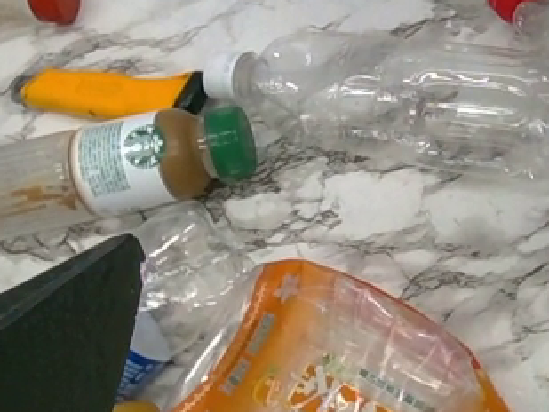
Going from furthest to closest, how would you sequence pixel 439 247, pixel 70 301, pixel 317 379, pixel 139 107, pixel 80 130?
pixel 139 107 > pixel 80 130 > pixel 439 247 > pixel 317 379 > pixel 70 301

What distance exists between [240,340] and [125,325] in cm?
16.9

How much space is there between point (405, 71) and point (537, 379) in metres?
0.193

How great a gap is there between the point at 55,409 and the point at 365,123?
0.316m

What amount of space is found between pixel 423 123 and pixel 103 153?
0.586 ft

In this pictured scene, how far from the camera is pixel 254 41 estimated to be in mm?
454

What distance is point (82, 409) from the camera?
128 mm

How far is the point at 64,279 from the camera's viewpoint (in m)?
0.124

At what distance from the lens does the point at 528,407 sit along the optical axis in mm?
331

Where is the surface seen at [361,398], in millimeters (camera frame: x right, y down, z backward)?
(39, 85, -311)

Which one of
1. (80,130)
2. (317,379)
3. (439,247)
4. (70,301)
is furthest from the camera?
(80,130)

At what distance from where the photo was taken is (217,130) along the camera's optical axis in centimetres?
38.3

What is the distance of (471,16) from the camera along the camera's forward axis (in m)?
0.411

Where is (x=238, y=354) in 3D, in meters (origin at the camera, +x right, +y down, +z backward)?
(-0.015, 0.064, -0.312)

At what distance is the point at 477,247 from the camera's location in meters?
0.366

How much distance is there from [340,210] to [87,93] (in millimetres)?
177

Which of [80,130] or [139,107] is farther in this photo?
[139,107]

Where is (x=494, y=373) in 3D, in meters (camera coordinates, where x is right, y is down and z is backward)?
(0.110, 0.084, -0.341)

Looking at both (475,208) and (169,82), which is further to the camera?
(169,82)

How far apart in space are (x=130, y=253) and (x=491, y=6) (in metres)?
0.307

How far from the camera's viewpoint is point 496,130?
0.385m

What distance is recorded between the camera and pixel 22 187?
15.69 inches
